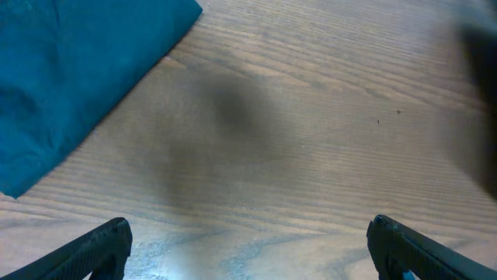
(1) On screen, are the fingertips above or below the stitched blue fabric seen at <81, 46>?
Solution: below
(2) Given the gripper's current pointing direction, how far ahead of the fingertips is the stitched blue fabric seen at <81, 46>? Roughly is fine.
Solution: 19 cm
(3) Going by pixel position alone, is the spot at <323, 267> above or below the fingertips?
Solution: below
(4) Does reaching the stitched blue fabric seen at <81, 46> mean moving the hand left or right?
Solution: left
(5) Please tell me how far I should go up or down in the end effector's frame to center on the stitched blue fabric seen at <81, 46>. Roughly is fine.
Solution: 5 cm up
